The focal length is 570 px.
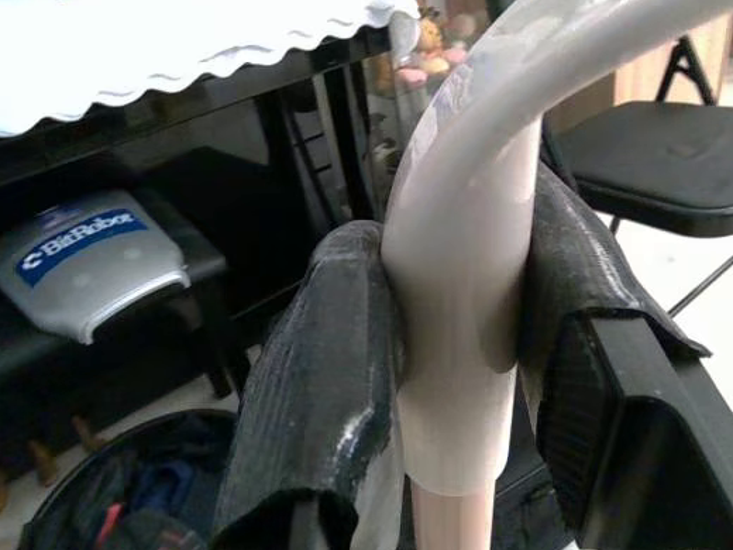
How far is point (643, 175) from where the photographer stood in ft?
2.652

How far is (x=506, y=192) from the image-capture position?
64 millimetres

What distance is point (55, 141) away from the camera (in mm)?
595

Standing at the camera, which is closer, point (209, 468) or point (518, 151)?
point (518, 151)

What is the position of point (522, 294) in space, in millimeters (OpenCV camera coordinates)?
(22, 3, 77)

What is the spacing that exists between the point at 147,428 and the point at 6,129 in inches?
14.96

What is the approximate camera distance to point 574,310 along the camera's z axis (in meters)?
0.061

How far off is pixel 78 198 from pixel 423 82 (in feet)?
2.564

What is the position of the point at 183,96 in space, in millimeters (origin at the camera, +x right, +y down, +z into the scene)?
(-207, -204, 647)

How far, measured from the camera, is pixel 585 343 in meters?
0.059

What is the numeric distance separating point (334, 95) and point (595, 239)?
85.4cm

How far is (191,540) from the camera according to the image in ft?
1.954

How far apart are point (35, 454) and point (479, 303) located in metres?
1.126

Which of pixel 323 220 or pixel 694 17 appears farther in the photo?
pixel 323 220

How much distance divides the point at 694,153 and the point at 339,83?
553 millimetres

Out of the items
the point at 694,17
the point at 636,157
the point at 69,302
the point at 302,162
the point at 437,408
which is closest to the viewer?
the point at 694,17

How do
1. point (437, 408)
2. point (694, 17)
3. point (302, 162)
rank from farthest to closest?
point (302, 162) → point (437, 408) → point (694, 17)

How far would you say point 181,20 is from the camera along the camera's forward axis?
1.992 ft

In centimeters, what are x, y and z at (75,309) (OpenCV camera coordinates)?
(-30.3, 3.5, 61.0)

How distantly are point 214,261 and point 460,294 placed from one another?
2.157 feet

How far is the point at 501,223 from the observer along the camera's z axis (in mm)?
66

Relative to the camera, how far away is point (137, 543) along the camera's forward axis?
600 mm

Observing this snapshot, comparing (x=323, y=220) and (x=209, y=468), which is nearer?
(x=209, y=468)
